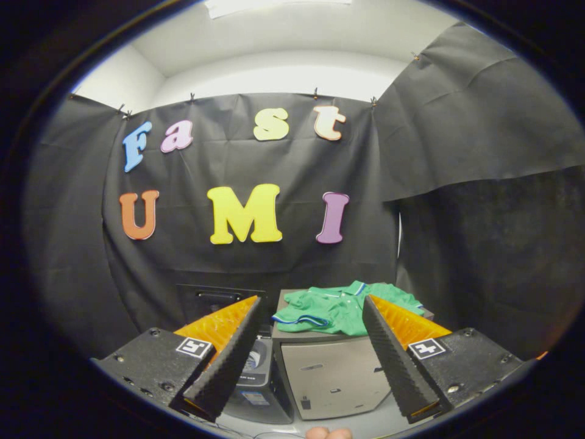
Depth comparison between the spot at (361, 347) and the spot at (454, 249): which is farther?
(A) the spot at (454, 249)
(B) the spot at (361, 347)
A
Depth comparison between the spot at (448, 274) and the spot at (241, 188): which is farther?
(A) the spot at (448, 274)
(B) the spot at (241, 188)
B
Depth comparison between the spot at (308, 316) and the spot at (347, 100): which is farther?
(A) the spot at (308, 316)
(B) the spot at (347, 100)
B
